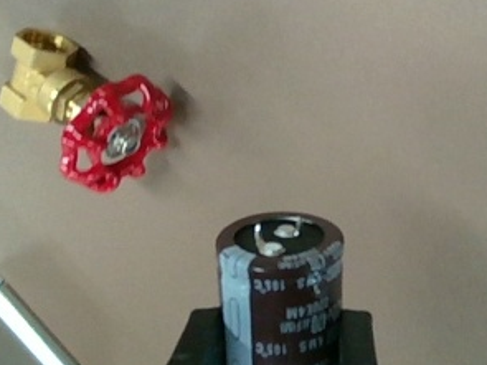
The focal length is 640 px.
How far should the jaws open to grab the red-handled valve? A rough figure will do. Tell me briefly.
It's about 2 in across.
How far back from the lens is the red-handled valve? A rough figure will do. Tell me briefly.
10 in or so.
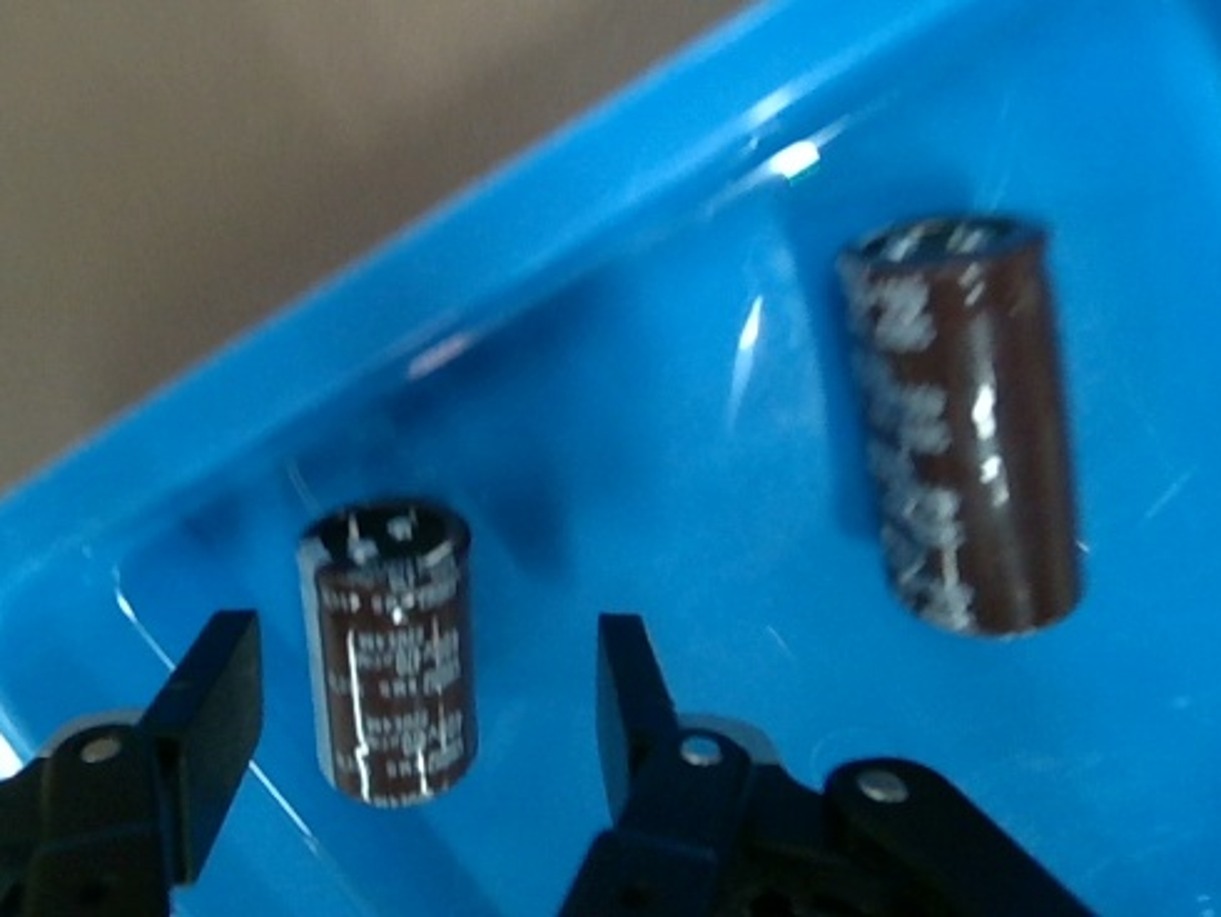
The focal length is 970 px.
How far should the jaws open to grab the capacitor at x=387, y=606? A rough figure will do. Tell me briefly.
It's about 1 in across.
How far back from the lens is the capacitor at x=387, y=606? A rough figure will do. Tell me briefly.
6 in or so.
